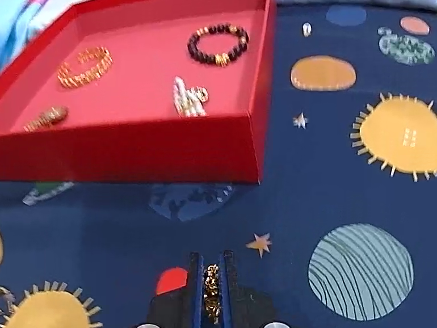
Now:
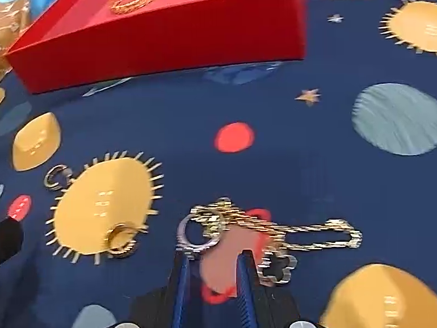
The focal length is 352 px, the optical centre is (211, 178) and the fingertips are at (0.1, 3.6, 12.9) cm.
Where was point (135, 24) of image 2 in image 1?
[75, 134]
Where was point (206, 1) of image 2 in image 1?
[153, 122]
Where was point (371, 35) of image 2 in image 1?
[340, 149]
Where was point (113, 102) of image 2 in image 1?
[53, 217]
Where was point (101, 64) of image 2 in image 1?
[41, 168]
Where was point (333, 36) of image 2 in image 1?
[298, 149]
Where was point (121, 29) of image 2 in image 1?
[60, 138]
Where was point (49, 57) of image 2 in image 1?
out of view
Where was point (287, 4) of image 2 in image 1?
[242, 131]
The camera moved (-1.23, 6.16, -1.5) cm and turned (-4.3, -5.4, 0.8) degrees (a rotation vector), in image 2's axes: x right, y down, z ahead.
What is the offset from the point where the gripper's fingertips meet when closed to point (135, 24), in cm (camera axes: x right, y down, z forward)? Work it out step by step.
In image 1: (75, 134)
Lens distortion: too large to triangulate
Estimated depth ≈ 20.6 cm
Right of the camera ≈ -4.8 cm
Down from the camera ≈ -9.8 cm
Offset = (right, down, depth) - fingertips = (-4.8, -9.8, 20.6) - (0.1, 3.6, 12.9) = (-4.9, -13.4, 7.7) cm
If I closed now, would that point be between the fingertips? no
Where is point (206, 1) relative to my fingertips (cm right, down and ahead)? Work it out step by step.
In image 1: (153, 122)
Lens distortion: too large to triangulate
Estimated depth ≈ 18.2 cm
Right of the camera ≈ -0.3 cm
Down from the camera ≈ -10.0 cm
Offset = (right, down, depth) - fingertips = (-0.3, -10.0, 18.2) - (0.1, 3.6, 12.9) = (-0.4, -13.6, 5.3) cm
If I closed now, would that point be between the fingertips? no
